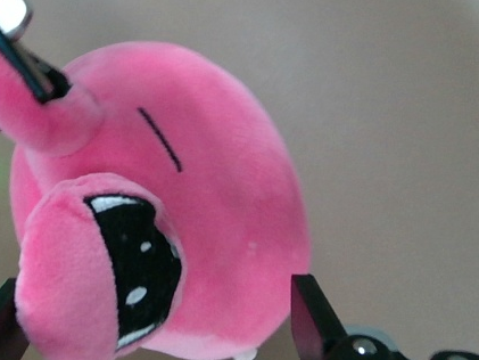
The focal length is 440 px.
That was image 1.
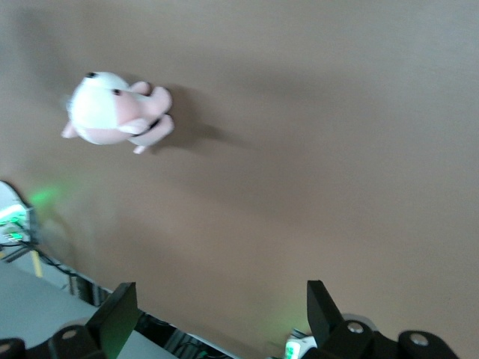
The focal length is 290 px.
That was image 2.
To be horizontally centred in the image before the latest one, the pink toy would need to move right.
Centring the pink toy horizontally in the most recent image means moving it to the right.
